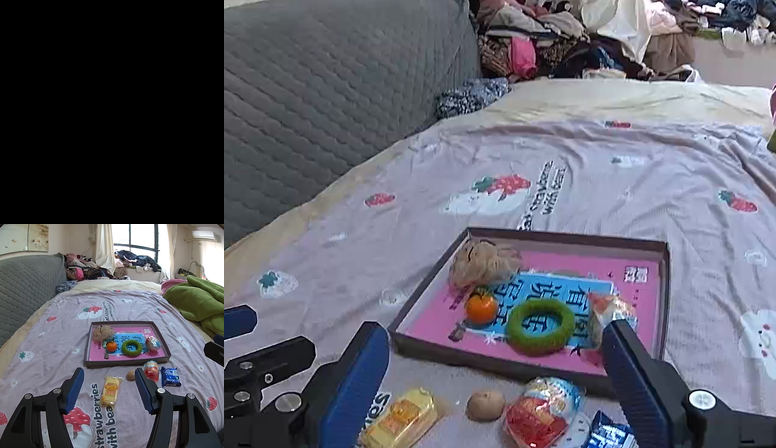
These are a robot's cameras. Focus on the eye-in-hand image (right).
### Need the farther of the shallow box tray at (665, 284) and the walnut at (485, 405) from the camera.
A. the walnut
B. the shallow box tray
B

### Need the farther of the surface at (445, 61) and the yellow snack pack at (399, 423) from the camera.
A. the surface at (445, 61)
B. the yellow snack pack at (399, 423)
A

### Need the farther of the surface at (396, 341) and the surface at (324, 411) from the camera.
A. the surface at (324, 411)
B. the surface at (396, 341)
B

